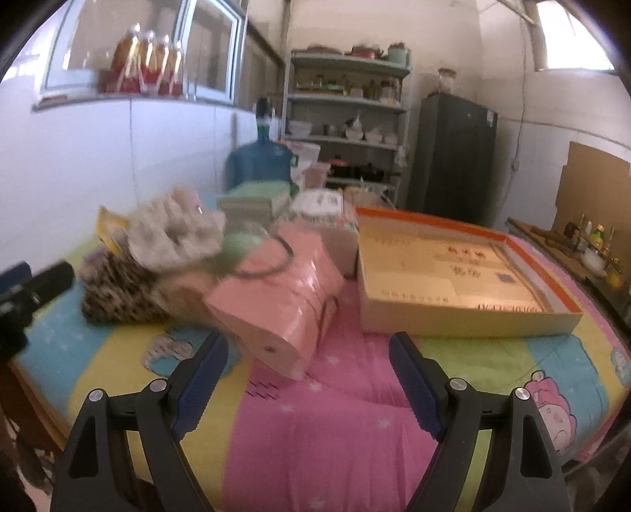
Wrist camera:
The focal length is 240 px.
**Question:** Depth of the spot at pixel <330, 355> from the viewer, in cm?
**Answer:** Close to 16.1 cm.

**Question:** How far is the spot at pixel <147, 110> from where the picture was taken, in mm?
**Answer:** It's about 387 mm away.

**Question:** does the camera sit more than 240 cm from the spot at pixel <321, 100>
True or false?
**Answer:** false

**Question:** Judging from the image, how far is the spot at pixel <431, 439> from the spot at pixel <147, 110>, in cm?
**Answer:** Estimated: 71.9 cm.

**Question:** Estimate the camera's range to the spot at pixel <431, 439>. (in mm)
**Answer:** It's 103 mm away.

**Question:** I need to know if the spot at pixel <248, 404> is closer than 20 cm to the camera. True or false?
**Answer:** true

